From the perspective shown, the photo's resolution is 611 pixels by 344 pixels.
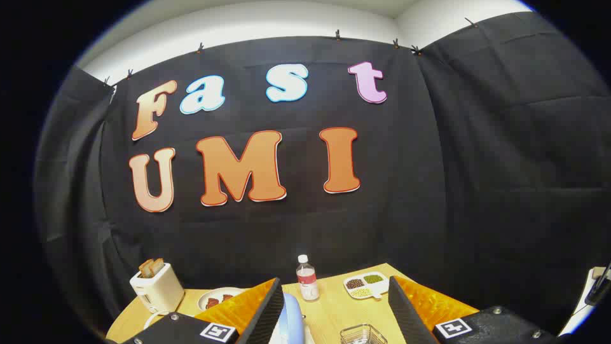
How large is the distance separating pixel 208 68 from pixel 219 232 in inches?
32.21

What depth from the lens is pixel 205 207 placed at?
2.375ft

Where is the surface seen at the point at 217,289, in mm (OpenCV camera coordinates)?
(-341, 472, 596)

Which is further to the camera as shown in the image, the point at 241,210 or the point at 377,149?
the point at 377,149

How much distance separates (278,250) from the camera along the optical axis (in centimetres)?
74.1

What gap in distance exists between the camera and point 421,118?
2.750 ft

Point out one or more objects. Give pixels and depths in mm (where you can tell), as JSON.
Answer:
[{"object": "white divided dish", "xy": [365, 286], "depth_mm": 559}, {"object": "clear plastic bottle", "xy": [306, 278]}, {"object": "white round saucer", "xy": [219, 295], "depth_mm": 569}, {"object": "cream boxy toaster", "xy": [156, 288]}, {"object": "light blue round plate", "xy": [292, 326]}]

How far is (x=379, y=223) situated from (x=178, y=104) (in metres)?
1.048

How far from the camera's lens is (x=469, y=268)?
2.077ft

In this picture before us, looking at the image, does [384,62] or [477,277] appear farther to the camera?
[384,62]

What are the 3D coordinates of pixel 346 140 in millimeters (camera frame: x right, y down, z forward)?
(159, -143, 801)

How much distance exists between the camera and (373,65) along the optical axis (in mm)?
855

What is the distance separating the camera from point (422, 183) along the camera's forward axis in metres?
0.807

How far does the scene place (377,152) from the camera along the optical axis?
815mm

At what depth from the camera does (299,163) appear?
2.533ft

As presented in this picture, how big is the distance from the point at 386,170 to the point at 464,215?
1.452ft

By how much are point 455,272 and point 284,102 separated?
46.55 inches

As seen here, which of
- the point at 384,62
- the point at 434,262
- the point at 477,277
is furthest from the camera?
the point at 384,62
